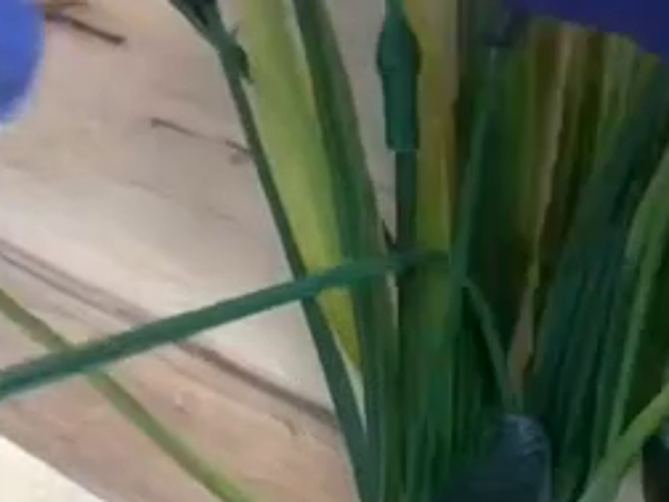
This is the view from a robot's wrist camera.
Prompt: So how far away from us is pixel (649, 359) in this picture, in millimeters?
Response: Roughly 91mm from the viewpoint.

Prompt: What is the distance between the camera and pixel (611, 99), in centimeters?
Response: Maybe 8.9cm.

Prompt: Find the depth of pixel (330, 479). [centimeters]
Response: 11.7cm, roughly.

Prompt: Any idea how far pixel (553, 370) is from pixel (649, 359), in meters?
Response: About 0.012m.

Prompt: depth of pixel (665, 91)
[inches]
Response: 3.4in from the camera.

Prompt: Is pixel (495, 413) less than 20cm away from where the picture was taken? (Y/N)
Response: Y

